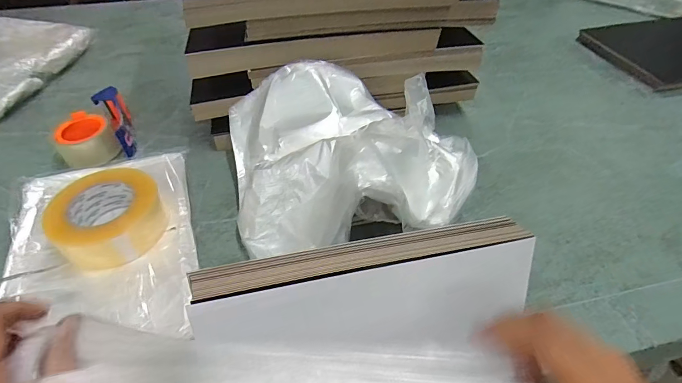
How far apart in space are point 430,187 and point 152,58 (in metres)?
0.774

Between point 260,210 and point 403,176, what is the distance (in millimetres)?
184

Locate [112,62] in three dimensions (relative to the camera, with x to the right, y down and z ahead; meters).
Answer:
(-0.546, -0.308, 0.890)

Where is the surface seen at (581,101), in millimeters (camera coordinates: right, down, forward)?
(466, -175, 720)

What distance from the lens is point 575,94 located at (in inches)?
29.05

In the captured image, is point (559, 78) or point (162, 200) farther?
point (559, 78)

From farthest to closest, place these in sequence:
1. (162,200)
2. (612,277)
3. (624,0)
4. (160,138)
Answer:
(624,0)
(160,138)
(162,200)
(612,277)

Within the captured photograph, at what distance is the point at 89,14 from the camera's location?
98.8 cm

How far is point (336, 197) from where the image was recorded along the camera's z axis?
404mm

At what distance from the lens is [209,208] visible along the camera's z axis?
0.548 m

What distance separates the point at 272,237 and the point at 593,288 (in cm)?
39.6

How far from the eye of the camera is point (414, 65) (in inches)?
24.56

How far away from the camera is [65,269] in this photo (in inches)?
17.99

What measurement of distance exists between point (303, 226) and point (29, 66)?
0.736m

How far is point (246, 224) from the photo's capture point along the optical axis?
47.9 centimetres

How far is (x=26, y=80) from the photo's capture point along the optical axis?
73.9 centimetres

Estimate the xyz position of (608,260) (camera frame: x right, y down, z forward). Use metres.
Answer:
(0.344, 0.088, 0.479)

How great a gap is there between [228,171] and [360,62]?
0.287 metres

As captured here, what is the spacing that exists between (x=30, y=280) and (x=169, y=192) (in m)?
0.191

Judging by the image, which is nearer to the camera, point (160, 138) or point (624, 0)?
point (160, 138)

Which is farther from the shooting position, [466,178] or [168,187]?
[168,187]

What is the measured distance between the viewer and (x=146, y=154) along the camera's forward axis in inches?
25.29

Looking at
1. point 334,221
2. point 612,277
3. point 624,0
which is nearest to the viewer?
point 334,221
